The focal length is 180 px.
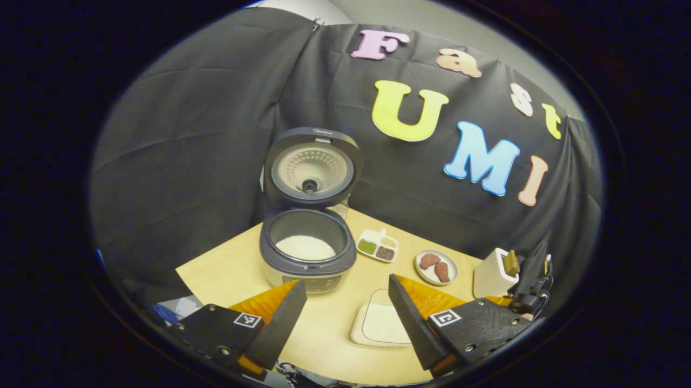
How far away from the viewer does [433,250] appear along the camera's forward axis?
71.0 centimetres

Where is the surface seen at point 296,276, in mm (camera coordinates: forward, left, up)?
(324, 107, -188)

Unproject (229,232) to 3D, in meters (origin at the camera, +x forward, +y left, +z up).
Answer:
(0.870, 0.717, -0.232)

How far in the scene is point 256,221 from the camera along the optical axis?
106.0cm

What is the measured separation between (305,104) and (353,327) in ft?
3.62

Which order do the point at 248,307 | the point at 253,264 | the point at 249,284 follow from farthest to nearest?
the point at 253,264, the point at 249,284, the point at 248,307

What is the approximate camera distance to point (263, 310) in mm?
79

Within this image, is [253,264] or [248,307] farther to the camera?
[253,264]

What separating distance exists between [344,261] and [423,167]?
2.109 feet

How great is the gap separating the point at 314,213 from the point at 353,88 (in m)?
0.73

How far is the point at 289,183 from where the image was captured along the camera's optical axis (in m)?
0.47

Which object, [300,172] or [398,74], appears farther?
[398,74]

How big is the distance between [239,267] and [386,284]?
1.598 feet

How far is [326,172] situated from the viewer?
1.551ft

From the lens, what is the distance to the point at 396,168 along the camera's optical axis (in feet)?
2.68

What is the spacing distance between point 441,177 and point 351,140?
23.25 inches

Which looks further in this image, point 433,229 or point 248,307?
point 433,229

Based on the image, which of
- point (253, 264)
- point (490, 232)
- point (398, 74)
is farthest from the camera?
point (490, 232)

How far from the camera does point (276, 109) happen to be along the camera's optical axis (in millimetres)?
834

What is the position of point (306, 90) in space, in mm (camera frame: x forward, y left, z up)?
(762, 222, 690)

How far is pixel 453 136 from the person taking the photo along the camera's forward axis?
0.66 metres

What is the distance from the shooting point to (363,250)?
64.0 cm

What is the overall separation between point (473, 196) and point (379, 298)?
2.379ft
